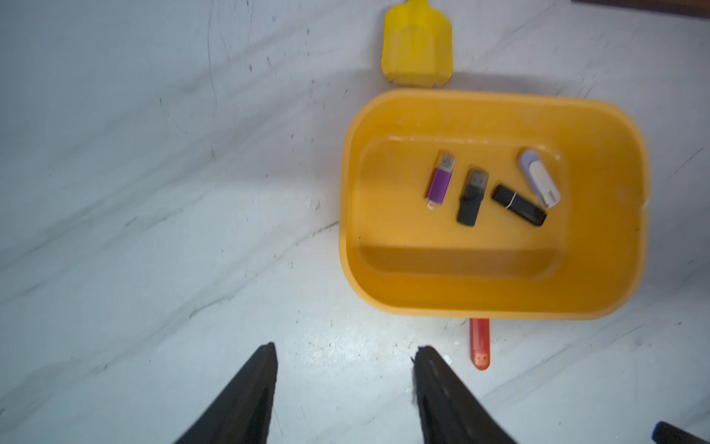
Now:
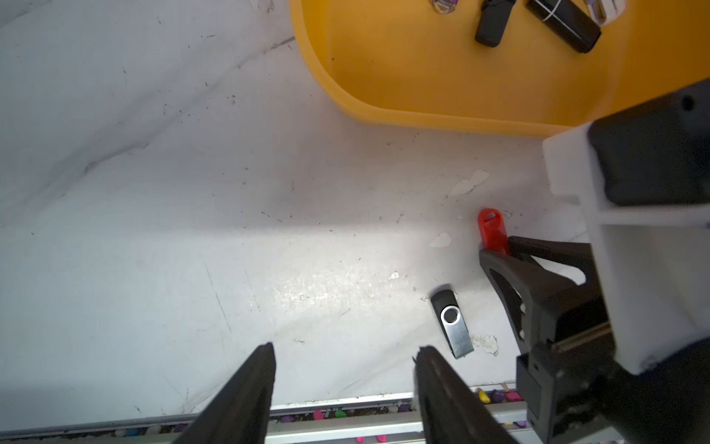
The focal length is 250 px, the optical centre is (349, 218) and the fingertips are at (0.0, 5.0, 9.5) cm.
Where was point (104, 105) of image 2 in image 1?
[206, 273]
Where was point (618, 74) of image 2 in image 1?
[564, 239]
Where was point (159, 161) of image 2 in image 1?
[240, 308]
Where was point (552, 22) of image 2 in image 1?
[511, 209]
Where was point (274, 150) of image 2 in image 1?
[318, 298]
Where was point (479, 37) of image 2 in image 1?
[460, 221]
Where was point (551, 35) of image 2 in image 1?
[513, 216]
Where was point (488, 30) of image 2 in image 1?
[465, 216]
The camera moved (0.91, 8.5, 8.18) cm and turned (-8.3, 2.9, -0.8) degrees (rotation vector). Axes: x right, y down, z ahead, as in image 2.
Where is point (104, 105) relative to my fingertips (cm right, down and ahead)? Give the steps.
Same point in image 1: (206, 273)
Lens distortion: small, but non-square pixels can throw off triangulation
Estimated depth: about 17.0 cm
Right of the camera: about -16.7 cm
Down from the camera: about -7.2 cm
From the fingertips = (right, down, depth) - fingertips = (-16.7, -7.2, 17.0) - (0.0, 5.0, 9.5) = (-16.7, -12.2, 7.5) cm
Would the fingertips close on that exact spot? no
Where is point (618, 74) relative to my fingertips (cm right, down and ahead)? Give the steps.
Same point in image 1: (564, 239)
Lens distortion: small, but non-square pixels can throw off triangulation
Estimated depth: about 18.7 cm
Right of the camera: about 20.2 cm
Down from the camera: about -10.1 cm
From the fingertips = (right, down, depth) - fingertips = (20.2, -10.1, 18.7) - (0.0, 5.0, 9.5) = (20.2, -15.1, 9.2) cm
Would the fingertips close on that exact spot? no
